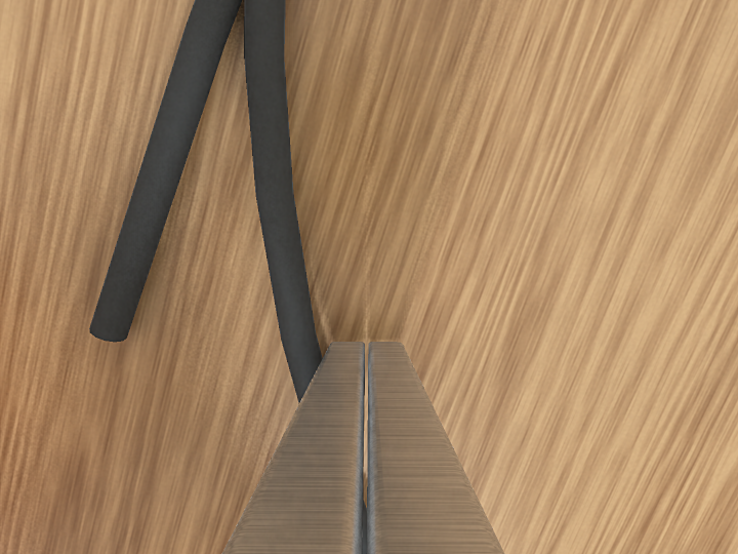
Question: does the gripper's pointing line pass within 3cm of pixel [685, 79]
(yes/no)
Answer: No.

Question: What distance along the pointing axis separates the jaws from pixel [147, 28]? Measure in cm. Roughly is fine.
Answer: Roughly 2cm.

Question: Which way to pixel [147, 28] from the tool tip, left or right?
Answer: Left.

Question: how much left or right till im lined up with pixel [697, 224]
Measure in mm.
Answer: 66mm right.

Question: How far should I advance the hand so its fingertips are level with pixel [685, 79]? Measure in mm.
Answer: Roughly 24mm.

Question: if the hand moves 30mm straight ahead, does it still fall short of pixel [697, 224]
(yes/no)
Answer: No.

